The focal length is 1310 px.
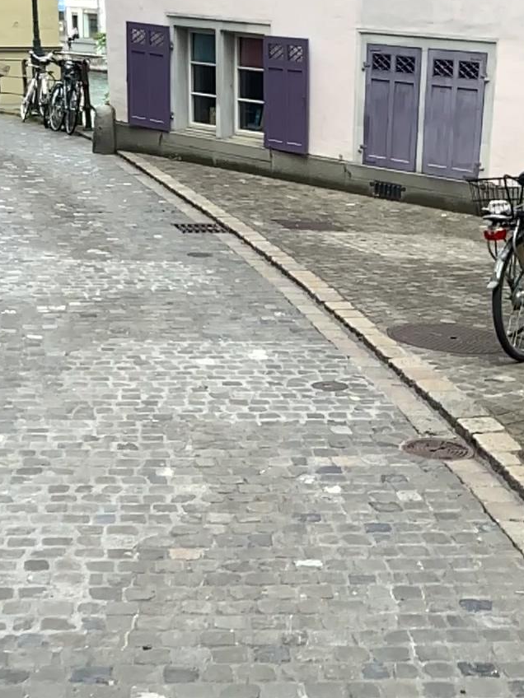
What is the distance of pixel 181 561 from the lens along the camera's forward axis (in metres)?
4.02

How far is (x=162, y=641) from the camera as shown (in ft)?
11.4

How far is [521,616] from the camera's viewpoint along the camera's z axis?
372cm

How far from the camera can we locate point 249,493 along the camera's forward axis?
4670mm
